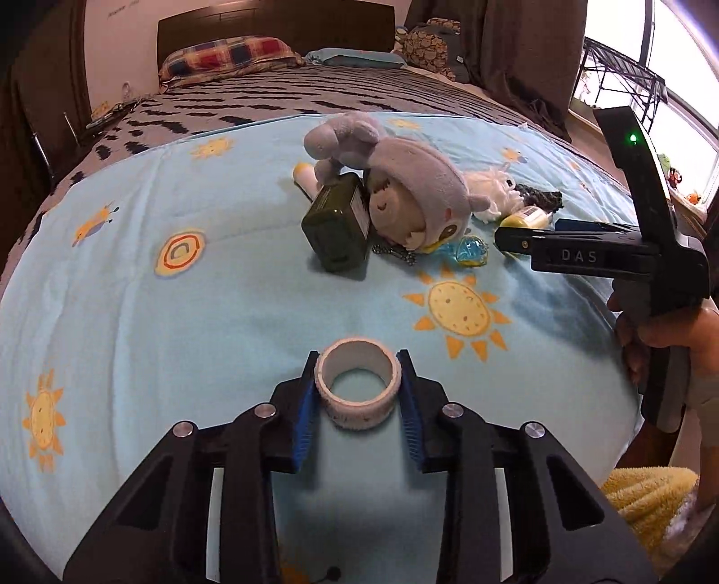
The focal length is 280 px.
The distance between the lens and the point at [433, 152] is 13.7 centimetres.
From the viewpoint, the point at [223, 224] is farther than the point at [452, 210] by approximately 4.5 centimetres.
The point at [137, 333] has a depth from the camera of 12.1 centimetres.
